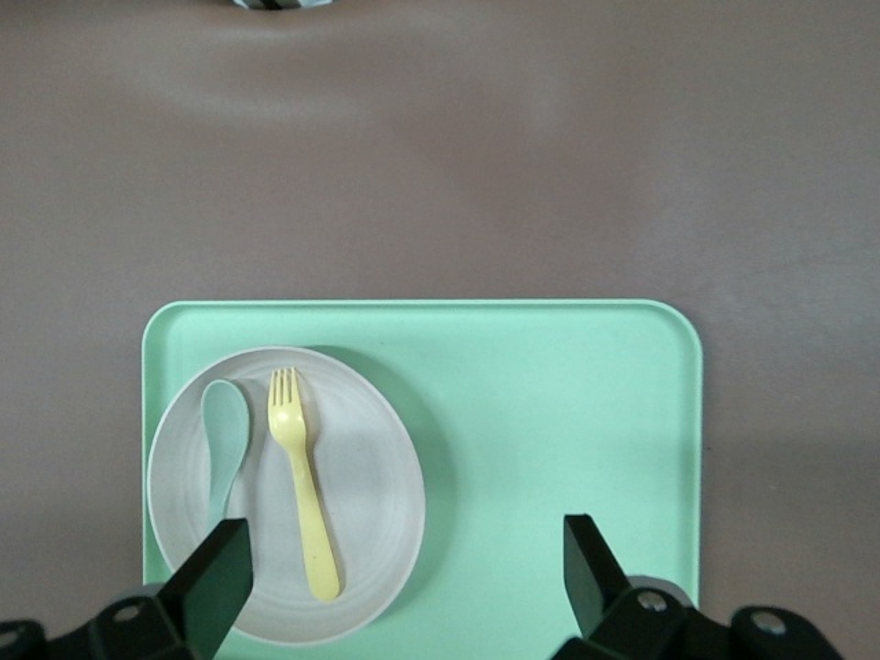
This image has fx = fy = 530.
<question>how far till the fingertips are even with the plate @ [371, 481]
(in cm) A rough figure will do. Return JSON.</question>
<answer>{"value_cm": 19}</answer>
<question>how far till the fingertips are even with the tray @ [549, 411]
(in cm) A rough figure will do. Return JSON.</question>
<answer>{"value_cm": 17}</answer>
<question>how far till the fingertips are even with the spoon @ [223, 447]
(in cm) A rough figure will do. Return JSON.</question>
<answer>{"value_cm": 21}</answer>
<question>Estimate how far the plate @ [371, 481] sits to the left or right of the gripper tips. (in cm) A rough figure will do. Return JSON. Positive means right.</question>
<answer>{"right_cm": -4}</answer>
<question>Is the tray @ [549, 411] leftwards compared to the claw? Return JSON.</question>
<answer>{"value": false}</answer>
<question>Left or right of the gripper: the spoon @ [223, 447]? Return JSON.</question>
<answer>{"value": "left"}</answer>
